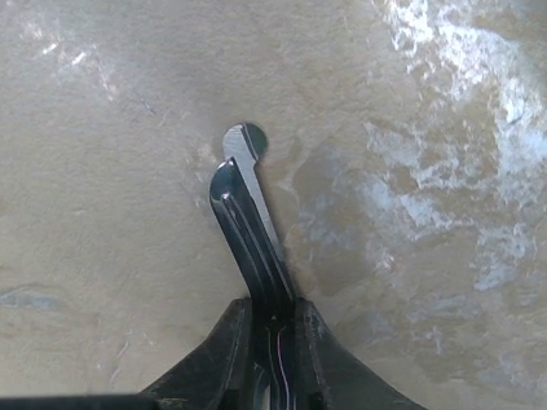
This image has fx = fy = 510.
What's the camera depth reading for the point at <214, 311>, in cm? 15.1 cm
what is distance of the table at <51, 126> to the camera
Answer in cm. 13.5 cm
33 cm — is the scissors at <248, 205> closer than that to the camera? yes
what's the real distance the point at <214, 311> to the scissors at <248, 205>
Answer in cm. 3.7 cm
